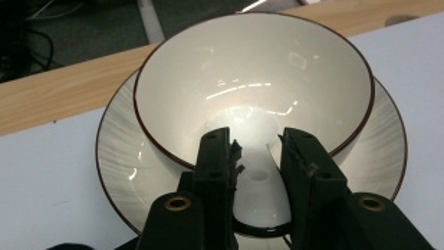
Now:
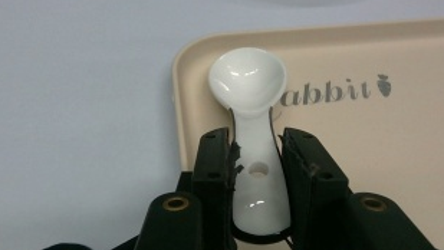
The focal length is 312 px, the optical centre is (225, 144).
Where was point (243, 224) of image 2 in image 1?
moved
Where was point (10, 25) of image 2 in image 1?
out of view
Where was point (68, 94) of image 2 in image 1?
out of view
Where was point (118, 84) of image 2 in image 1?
out of view
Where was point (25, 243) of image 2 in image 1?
out of view
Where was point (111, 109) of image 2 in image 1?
out of view
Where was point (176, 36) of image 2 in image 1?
out of view
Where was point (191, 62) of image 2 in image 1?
out of view
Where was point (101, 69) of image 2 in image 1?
out of view
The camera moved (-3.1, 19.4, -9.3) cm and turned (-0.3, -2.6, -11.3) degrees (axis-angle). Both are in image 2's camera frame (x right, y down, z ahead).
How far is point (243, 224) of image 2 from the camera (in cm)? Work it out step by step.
Same point in image 1: it moved, so can't triangulate
Depth ≈ 8.9 cm
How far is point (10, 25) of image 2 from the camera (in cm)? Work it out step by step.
Same point in image 1: out of view, so can't triangulate
Depth ≈ 22.1 cm
